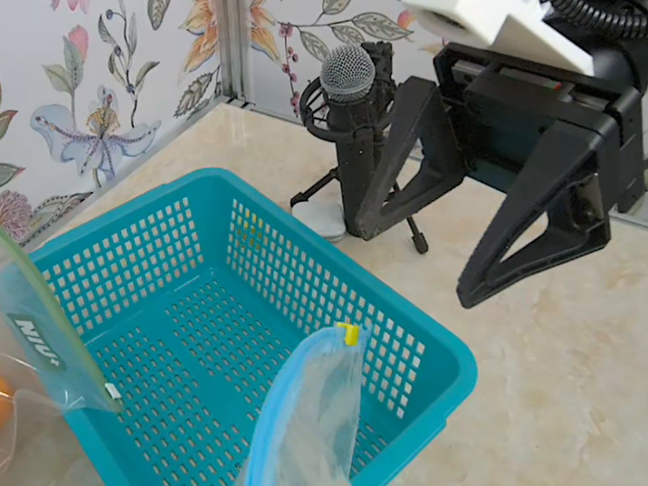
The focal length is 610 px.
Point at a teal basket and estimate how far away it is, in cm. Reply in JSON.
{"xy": [195, 282], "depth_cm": 66.4}
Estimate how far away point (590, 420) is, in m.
0.527
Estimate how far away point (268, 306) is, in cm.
62.9
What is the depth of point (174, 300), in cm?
64.7
